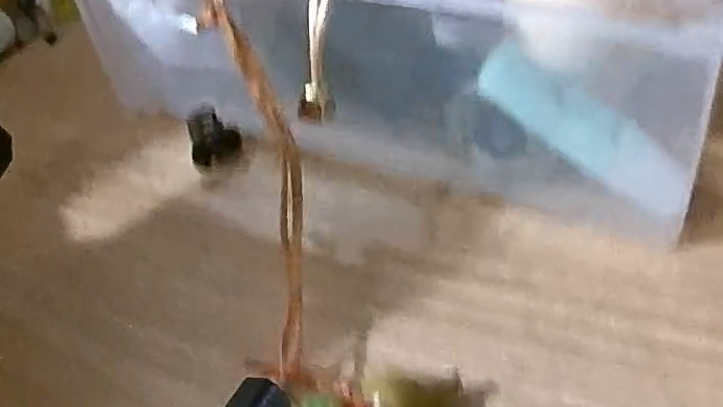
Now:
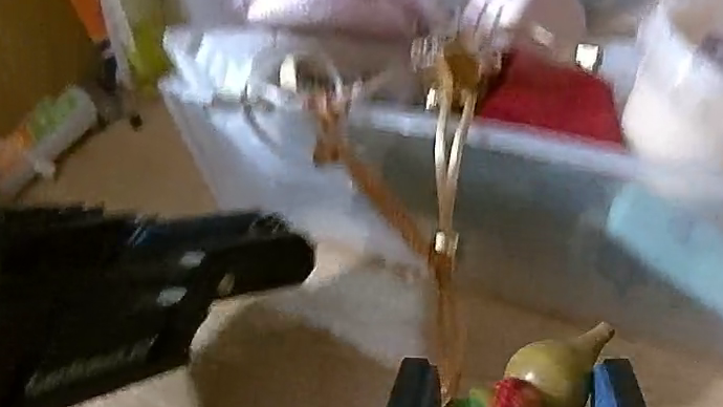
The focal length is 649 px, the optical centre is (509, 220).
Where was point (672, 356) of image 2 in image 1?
[547, 225]
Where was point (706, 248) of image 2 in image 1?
[581, 110]
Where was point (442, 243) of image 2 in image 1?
[312, 94]
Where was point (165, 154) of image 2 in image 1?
[72, 66]
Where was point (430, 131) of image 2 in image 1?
out of view
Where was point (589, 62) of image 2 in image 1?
out of view
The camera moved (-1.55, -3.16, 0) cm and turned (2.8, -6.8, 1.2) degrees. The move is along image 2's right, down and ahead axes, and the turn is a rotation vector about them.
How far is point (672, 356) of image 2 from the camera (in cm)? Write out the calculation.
Same point in image 1: (547, 225)
Lens distortion: small
Corrected for the turn = (547, 225) rotated by (-2.8, 6.8, -1.2) degrees = (626, 255)
Disparity in y = 255 - 356 = -101 px
Pixels from centre = 255 - 220 = 35 px
Depth = (focal length * move down - pixels from centre * move ahead) / disparity = (649 * (-3.16) - 35 * 0) / (-101) = (-2050.84 - 0) / (-101) = -2050.84 / (-101) = 20.3 cm
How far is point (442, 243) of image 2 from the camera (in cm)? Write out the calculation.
Same point in image 1: (312, 94)
Lens distortion: too large to triangulate
Depth ≈ 17.7 cm
